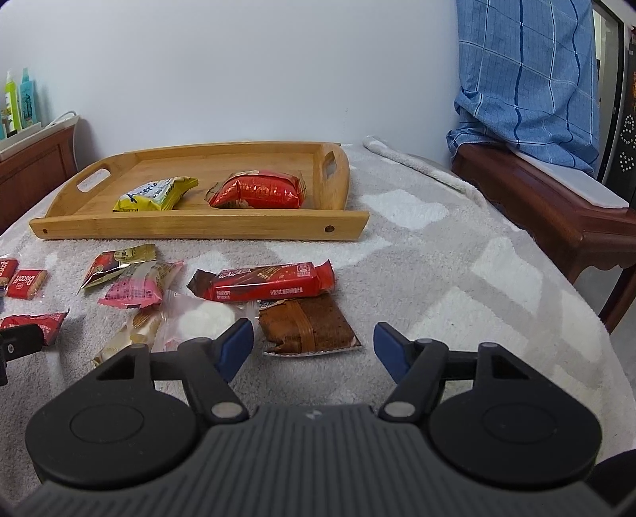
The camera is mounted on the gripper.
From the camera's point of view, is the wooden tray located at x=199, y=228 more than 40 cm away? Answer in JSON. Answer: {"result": false}
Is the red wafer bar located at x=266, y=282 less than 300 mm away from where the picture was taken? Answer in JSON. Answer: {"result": true}
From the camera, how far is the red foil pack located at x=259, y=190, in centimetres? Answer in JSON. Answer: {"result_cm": 24.7}
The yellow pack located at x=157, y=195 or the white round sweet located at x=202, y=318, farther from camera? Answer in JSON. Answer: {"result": "yellow pack"}
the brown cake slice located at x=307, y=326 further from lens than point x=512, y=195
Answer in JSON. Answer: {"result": false}
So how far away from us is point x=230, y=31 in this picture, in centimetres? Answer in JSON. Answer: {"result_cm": 48.9}
